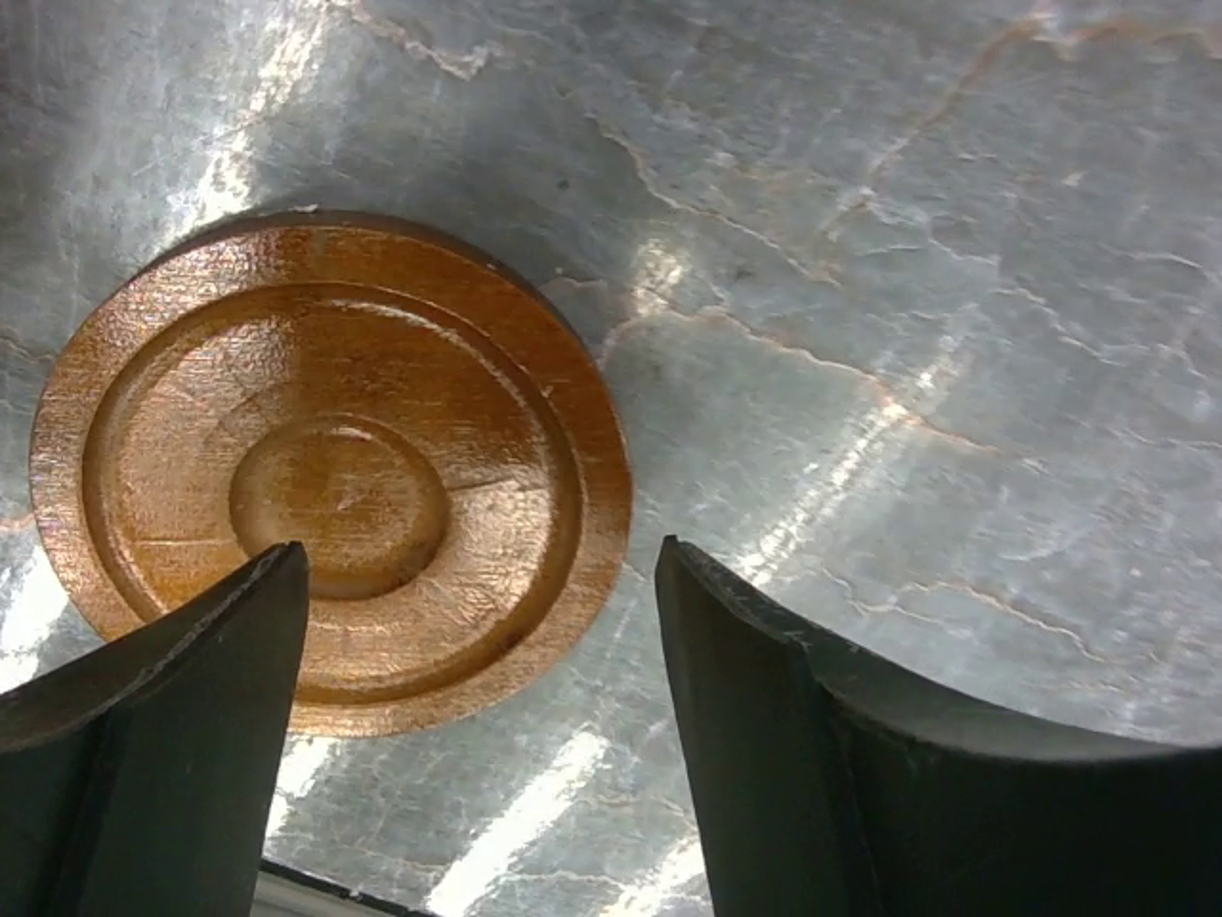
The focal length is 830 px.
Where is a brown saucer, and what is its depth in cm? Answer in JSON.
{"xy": [323, 390], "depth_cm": 14.3}
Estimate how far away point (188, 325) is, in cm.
13.5
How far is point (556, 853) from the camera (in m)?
0.217
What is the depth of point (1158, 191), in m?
0.142
